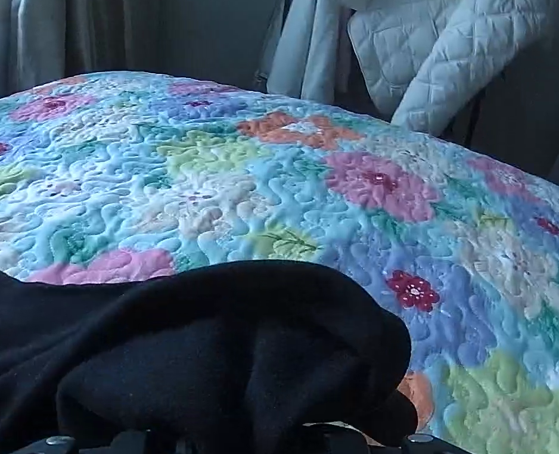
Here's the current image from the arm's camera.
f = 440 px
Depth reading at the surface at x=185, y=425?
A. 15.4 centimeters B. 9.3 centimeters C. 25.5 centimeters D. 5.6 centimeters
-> B
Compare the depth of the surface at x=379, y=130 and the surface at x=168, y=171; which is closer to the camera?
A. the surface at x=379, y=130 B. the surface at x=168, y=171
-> B
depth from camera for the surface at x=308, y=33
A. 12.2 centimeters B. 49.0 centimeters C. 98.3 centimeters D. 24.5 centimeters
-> C
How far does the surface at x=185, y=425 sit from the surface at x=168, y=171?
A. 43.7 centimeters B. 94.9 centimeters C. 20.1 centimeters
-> A
